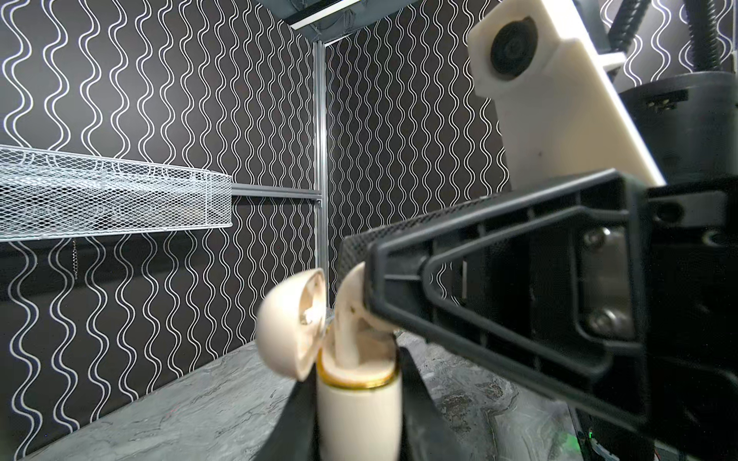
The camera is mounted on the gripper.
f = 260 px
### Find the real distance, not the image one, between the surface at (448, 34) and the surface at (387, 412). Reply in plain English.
Measured in 3D, the distance from the surface at (448, 34) to the surface at (387, 412) is 91.2 centimeters.

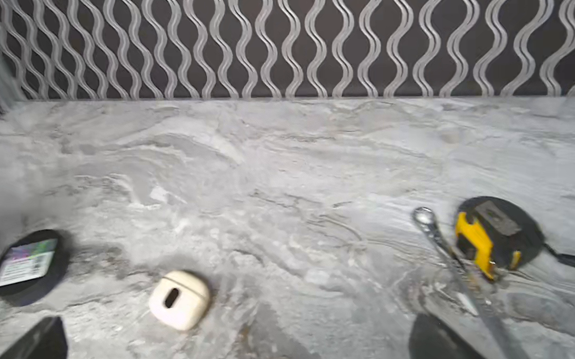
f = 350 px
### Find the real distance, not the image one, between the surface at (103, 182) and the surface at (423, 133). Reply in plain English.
Measured in 3D, the distance from the surface at (103, 182) to the surface at (423, 133) is 46.2 centimeters.

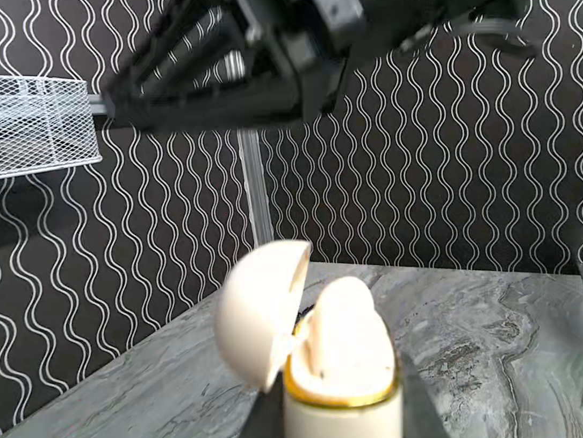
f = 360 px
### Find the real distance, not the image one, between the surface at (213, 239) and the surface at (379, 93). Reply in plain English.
Measured in 3D, the distance from the surface at (213, 239) to the surface at (379, 93) is 51.1 centimeters.

